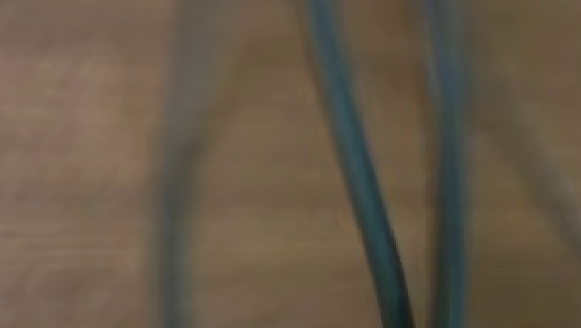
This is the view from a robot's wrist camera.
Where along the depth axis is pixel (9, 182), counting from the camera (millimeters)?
161
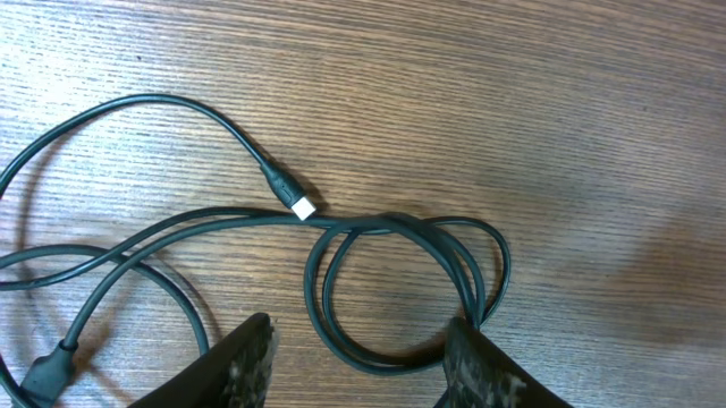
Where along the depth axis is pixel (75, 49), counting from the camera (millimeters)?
144
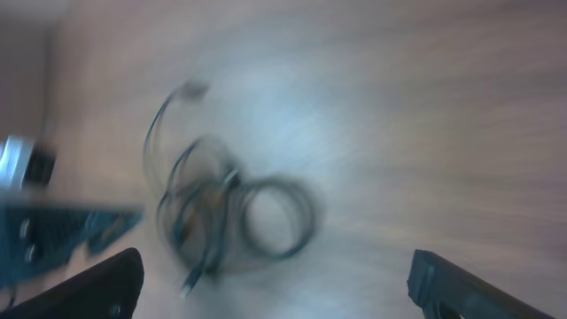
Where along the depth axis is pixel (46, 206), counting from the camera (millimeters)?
238
